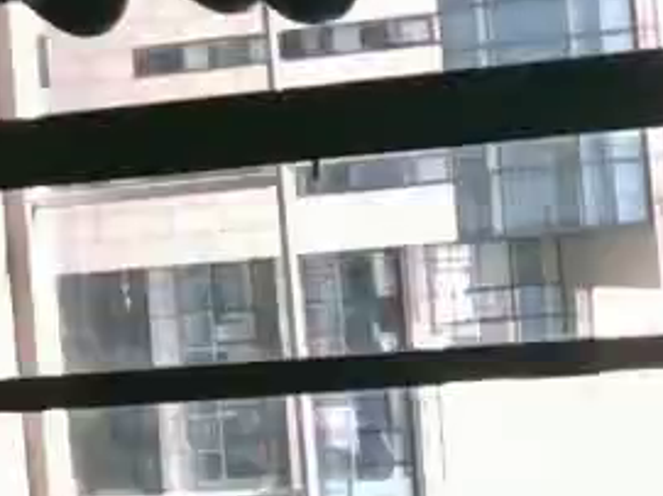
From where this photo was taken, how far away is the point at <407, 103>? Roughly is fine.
2.6 metres.
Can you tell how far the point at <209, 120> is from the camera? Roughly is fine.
2.7 metres.
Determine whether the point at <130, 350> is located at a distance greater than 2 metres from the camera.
Yes.
